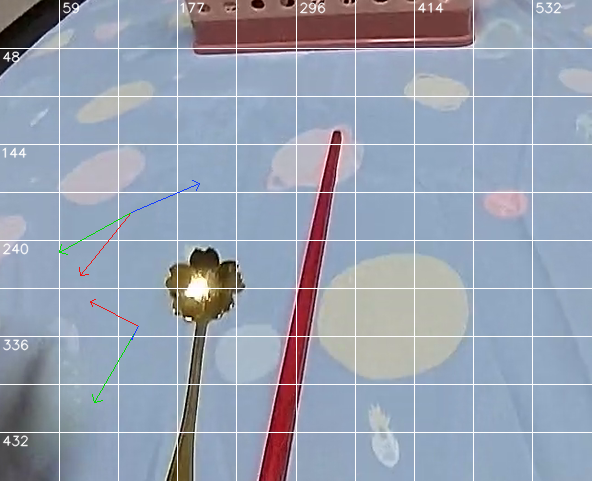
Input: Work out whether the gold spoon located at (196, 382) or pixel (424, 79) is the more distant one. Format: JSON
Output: {"estimate": "pixel (424, 79)"}
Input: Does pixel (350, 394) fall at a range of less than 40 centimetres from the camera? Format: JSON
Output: {"estimate": true}
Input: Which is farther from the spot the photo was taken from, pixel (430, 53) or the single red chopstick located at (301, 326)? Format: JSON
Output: {"estimate": "pixel (430, 53)"}
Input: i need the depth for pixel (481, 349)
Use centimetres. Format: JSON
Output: {"estimate_cm": 17.6}
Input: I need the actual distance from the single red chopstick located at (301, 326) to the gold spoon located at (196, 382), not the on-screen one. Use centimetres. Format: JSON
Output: {"estimate_cm": 4.1}
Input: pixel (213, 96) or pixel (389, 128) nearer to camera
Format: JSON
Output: {"estimate": "pixel (389, 128)"}
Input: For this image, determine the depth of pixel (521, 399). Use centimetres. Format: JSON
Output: {"estimate_cm": 16.1}
